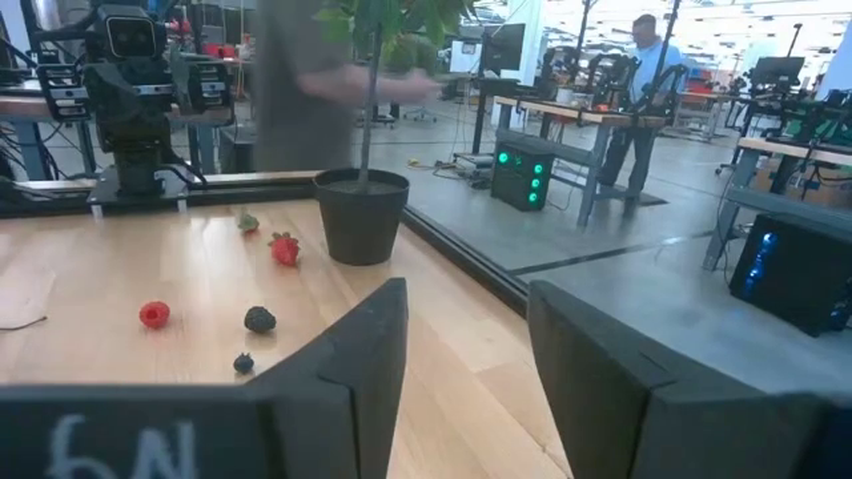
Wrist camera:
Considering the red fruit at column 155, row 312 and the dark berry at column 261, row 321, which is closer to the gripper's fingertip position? The dark berry
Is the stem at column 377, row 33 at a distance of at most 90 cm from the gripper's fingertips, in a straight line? Yes
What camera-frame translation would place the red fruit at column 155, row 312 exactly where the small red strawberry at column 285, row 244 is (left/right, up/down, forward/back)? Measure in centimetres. Right 7.4 cm; up 5.9 cm; forward 13.1 cm
